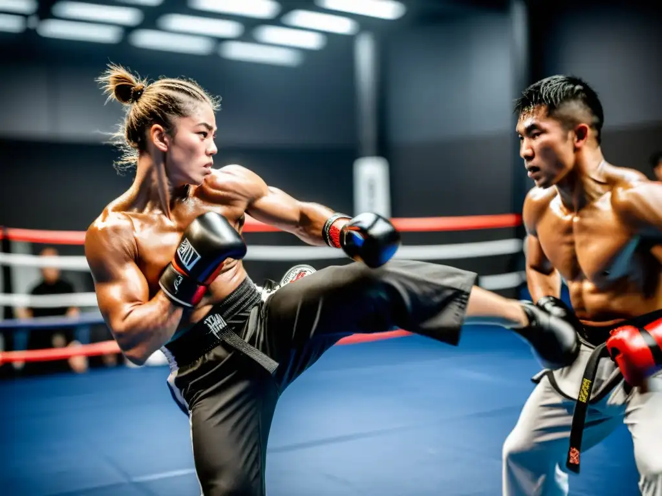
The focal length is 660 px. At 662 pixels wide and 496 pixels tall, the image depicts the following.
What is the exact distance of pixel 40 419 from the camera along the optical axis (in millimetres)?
3703

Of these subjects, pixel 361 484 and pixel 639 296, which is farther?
pixel 361 484

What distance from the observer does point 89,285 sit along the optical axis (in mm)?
5570

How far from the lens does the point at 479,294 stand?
161 centimetres

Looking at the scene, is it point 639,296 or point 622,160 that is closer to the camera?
point 639,296

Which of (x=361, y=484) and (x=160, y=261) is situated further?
(x=361, y=484)

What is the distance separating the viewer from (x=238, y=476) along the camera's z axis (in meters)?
1.67

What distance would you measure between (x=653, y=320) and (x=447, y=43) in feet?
19.2

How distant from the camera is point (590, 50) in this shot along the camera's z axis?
629 cm

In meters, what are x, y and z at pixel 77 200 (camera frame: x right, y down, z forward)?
(-2.29, -0.43, 5.91)

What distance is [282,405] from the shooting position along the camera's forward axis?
3.94 meters

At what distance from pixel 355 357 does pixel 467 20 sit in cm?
395

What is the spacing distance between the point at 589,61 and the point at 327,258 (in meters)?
3.34

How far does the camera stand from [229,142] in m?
6.80

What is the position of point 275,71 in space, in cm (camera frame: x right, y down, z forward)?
(-60, -193, 714)

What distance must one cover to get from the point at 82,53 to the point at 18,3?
2.07 feet

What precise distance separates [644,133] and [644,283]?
4.60 m

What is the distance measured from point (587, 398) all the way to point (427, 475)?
1.10 m

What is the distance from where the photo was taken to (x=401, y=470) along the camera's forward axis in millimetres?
2760

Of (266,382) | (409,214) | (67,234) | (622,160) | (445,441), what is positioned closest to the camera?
(266,382)

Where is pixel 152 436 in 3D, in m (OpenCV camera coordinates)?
(-0.91, 0.96, 3.33)

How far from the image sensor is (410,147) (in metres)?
7.43

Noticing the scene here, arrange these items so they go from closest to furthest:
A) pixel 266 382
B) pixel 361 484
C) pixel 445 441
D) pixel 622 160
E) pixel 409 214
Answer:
pixel 266 382 → pixel 361 484 → pixel 445 441 → pixel 622 160 → pixel 409 214
